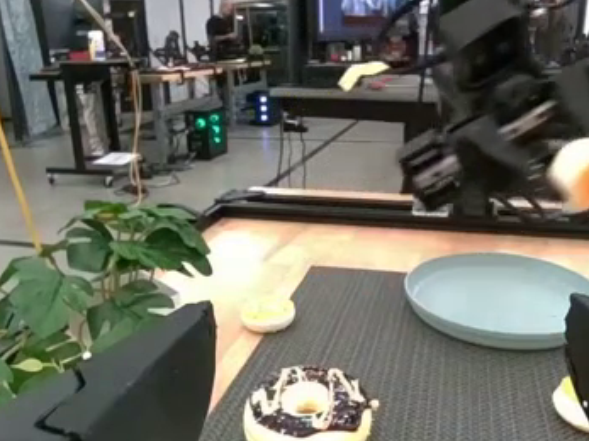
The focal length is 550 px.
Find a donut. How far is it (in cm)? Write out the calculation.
Pixel: (309, 407)
Opposite edges: (243, 419), (372, 419)
Span in the image = 372 - 243 = 129 px
True span ≈ 8.2 cm
Distance from the camera = focal length · true span / span in the image = 550 · 8.2 / 129 = 35.0 cm
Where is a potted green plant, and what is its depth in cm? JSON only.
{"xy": [56, 309], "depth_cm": 34.8}
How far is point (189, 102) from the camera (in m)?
4.536
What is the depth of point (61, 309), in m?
0.349
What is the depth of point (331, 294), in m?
0.572
